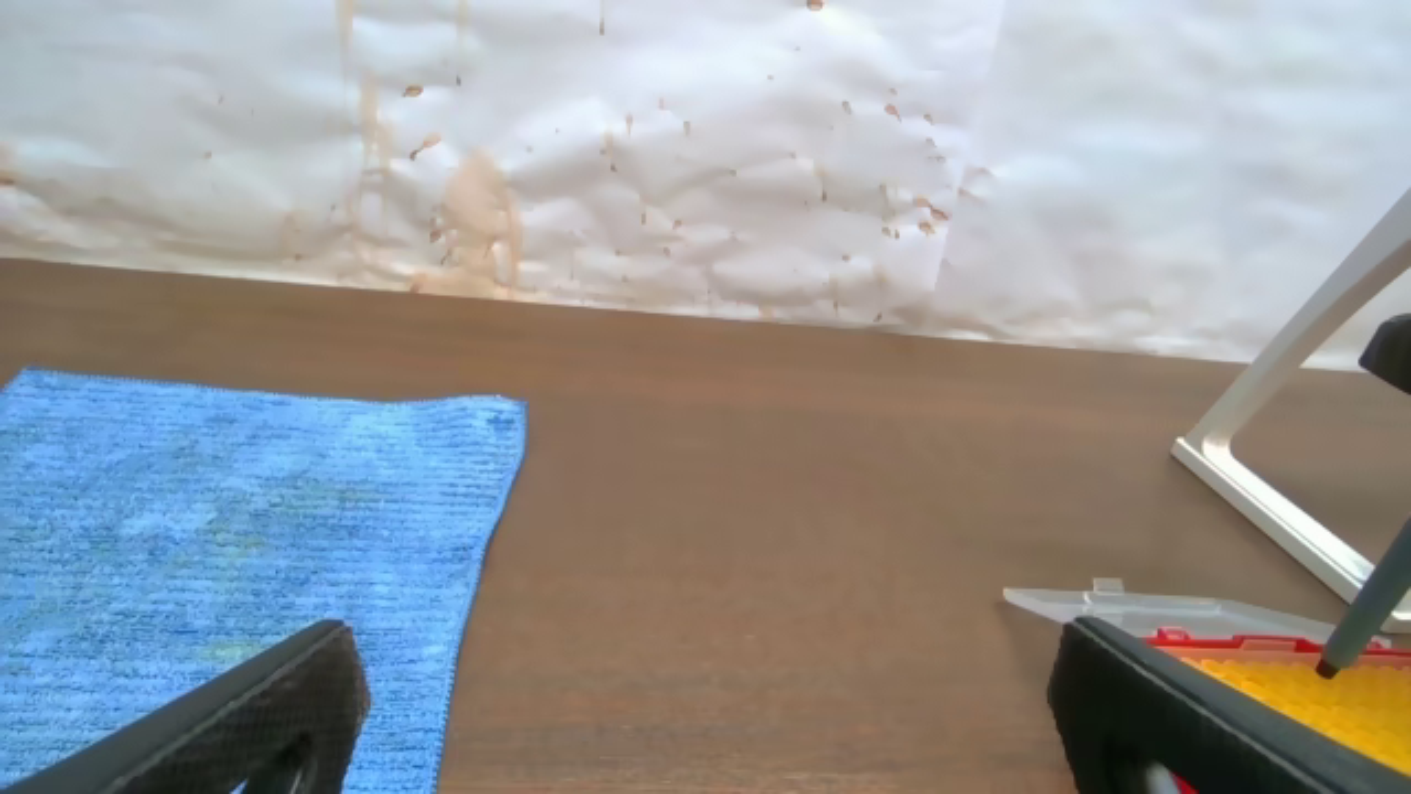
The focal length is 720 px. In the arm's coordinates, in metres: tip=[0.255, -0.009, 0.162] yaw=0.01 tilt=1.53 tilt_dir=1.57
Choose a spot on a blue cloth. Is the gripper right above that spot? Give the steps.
Blue cloth: at (223, 517)
Spot straight below the gripper: below the picture
Offset right in the picture: about -0.217 m
Offset up in the picture: about 0.190 m
Picture right, in the arm's axes = (cos(yaw), sin(yaw)) = (cos(0.01), sin(0.01)) = (1.000, 0.010)
Picture up, in the arm's axes = (-sin(yaw), cos(yaw)) = (-0.010, 1.000)
Move = offset right * picture right + offset up * picture up = -0.217 * (1.000, 0.010) + 0.190 * (-0.010, 1.000) = (-0.219, 0.188) m
New position = tip + move = (0.255, -0.009) + (-0.219, 0.188) = (0.036, 0.179) m
Length of the move = sqrt((-0.219)^2 + 0.188^2) = 0.289 m
Lined up (within 0.02 m)? 0.289 >= 0.02, so no
